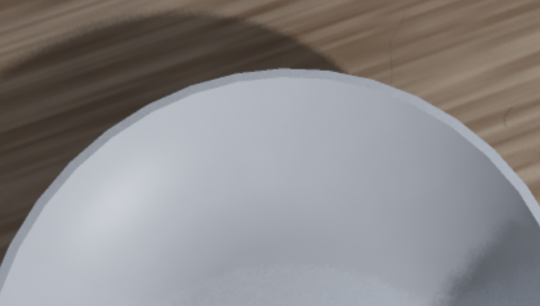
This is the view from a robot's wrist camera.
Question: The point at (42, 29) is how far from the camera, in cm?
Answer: 28.8 centimetres

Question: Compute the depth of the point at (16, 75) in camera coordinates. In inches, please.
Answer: 11.1 inches

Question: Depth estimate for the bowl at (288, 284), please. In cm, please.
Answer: 23.7 centimetres

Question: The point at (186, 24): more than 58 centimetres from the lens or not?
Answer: no

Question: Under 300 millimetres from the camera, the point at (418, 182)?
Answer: yes

